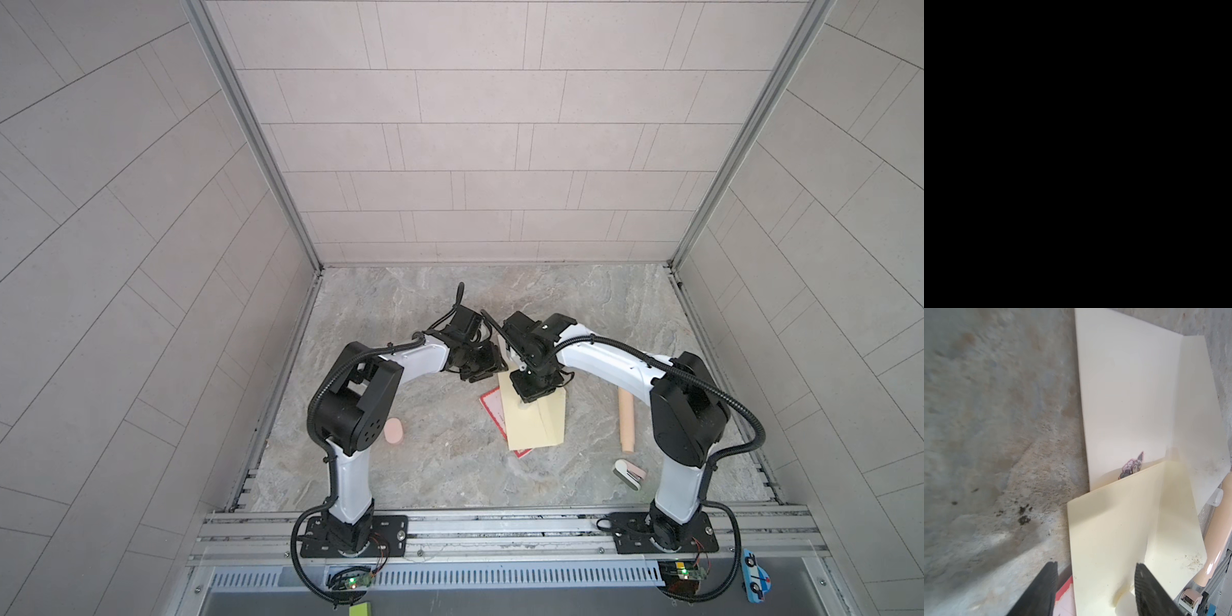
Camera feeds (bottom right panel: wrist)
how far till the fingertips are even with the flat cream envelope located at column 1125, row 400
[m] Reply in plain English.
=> Only counting the approach direction, the flat cream envelope located at column 1125, row 400 is forward of the fingertip plane by 0.068 m.
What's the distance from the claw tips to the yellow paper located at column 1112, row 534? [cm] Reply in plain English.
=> From the fingertips, the distance to the yellow paper located at column 1112, row 534 comes to 5.1 cm.
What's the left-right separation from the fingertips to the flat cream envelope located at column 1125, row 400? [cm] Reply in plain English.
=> The off-center distance of the flat cream envelope located at column 1125, row 400 from the gripper centerline is 2.1 cm to the right.
